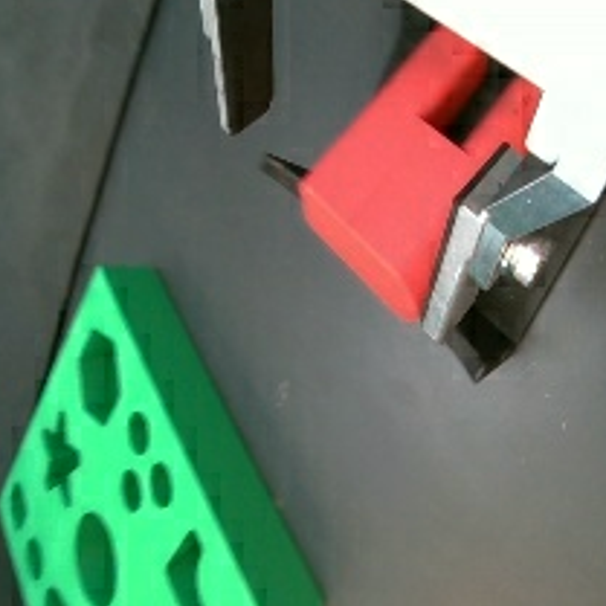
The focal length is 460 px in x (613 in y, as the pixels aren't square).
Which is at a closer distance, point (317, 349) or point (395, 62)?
point (395, 62)

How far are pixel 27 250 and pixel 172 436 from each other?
9.11 inches

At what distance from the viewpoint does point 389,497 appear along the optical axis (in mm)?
260

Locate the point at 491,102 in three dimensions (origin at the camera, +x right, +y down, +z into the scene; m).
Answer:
(0.093, -0.074, 0.220)

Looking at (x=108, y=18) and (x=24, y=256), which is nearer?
(x=108, y=18)

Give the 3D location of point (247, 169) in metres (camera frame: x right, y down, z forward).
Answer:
(-0.038, -0.070, 0.315)

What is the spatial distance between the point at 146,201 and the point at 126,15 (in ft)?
0.364

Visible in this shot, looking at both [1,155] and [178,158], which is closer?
[178,158]

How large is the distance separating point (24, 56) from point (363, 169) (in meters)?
0.318

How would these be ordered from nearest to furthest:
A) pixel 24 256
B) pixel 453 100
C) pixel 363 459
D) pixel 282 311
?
pixel 453 100
pixel 363 459
pixel 282 311
pixel 24 256

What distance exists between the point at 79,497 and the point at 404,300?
0.291 meters

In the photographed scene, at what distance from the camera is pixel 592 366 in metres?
0.205

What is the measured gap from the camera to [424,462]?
0.249m

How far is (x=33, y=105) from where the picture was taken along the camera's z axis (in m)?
0.369

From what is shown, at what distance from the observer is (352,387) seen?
272 mm

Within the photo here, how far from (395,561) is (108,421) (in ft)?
0.704

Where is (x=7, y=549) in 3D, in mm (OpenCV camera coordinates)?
(-303, 190, 467)

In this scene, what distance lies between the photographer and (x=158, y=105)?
36.6cm

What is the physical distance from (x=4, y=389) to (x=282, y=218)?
343 millimetres

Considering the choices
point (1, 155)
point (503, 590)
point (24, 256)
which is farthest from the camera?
point (24, 256)

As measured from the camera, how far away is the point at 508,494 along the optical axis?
0.740 ft

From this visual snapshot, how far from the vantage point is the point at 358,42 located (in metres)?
0.267

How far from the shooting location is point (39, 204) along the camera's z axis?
0.398 m
